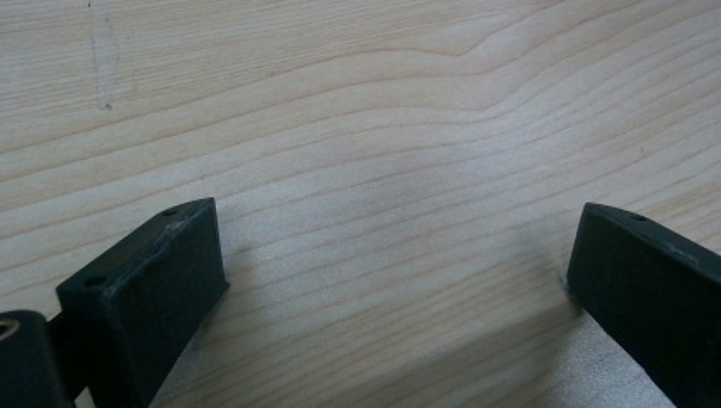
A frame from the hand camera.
The spot at (626,245) is at a depth of 7.2 cm.
The camera's distance to the spot at (204,53) is greater than its distance to the spot at (468,277) by 3.2 cm.
Relative to the camera, the spot at (138,308) sits at a depth of 6.0 cm.
The additional distance from the camera to the spot at (599,114), beyond the spot at (164,328), is 5.6 cm.
The spot at (164,362) is at a depth of 6.7 cm.
